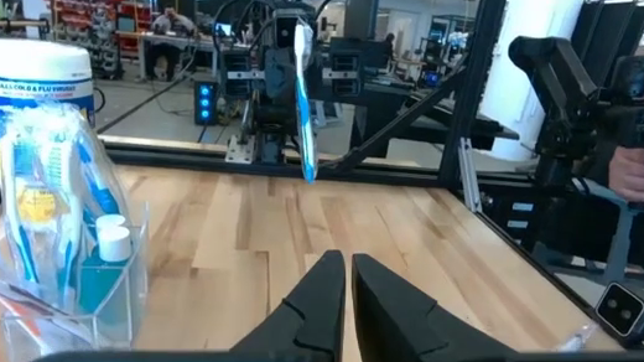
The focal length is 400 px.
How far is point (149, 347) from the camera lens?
0.24 m

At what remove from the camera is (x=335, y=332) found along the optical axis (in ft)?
0.21

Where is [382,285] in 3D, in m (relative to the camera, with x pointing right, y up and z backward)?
(0.012, -0.022, -0.084)

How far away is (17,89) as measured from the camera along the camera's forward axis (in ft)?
0.86

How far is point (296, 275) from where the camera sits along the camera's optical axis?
0.33 m

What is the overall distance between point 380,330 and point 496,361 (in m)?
0.04

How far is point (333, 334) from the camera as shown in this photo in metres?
0.06

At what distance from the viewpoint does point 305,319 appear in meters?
0.07

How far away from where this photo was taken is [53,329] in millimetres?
173

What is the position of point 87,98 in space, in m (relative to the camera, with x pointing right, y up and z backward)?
(-0.177, 0.062, -0.299)

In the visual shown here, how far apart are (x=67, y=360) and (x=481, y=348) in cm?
5.2

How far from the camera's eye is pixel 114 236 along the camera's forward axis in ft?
0.69

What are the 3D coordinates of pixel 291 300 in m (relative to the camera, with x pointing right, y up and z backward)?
(-0.006, -0.023, -0.075)

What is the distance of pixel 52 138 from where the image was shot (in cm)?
19.6
